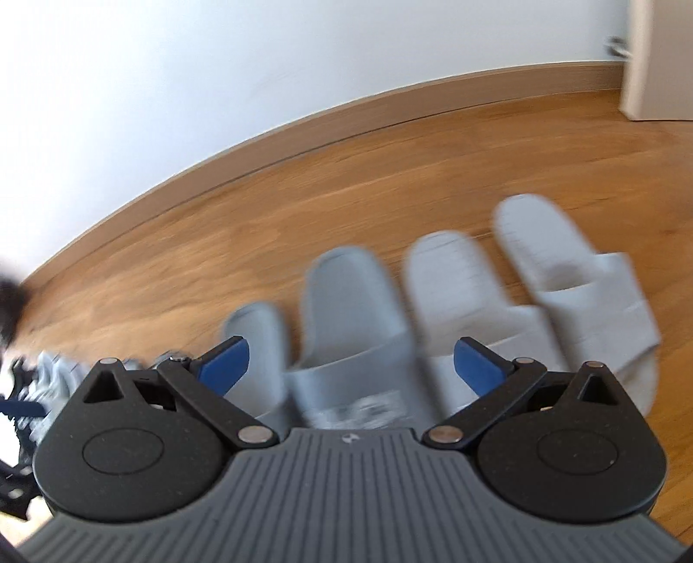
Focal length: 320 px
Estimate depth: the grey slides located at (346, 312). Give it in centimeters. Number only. 30.8
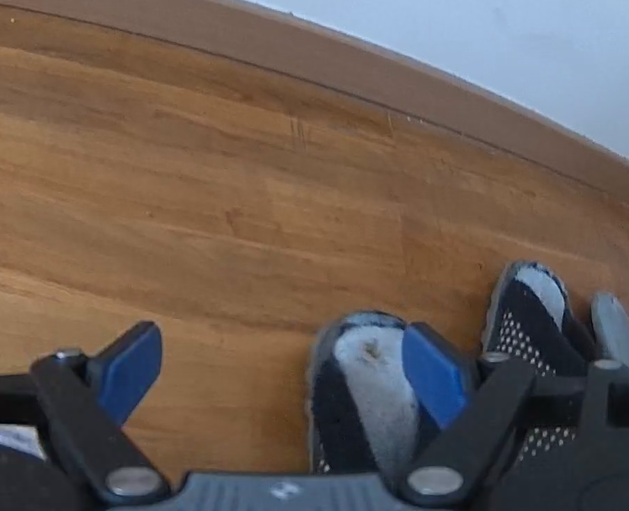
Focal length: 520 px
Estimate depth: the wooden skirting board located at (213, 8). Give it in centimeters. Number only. 43.7
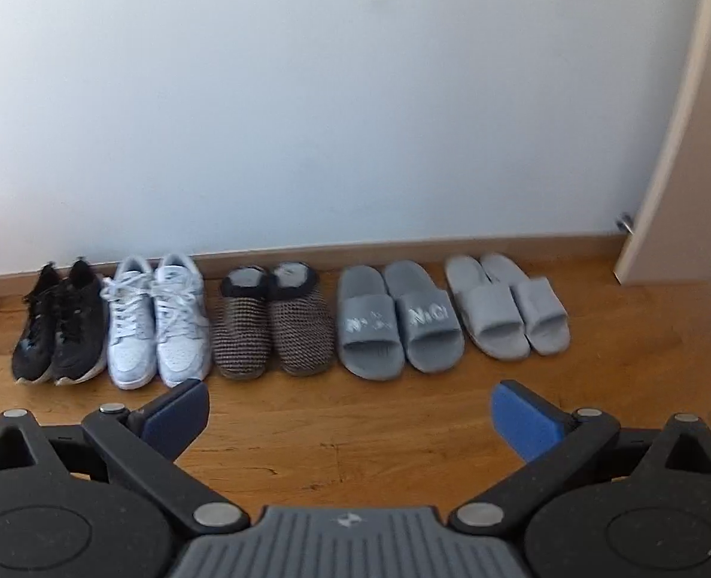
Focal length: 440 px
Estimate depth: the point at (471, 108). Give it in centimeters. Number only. 72.6
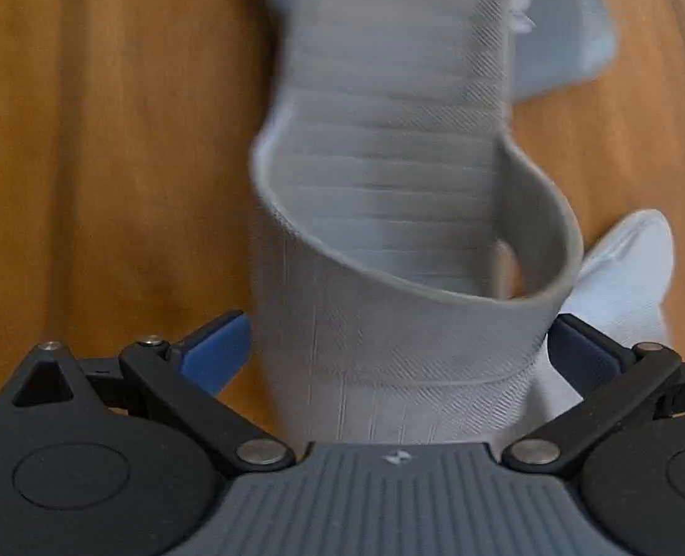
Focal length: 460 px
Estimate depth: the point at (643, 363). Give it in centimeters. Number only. 7.6
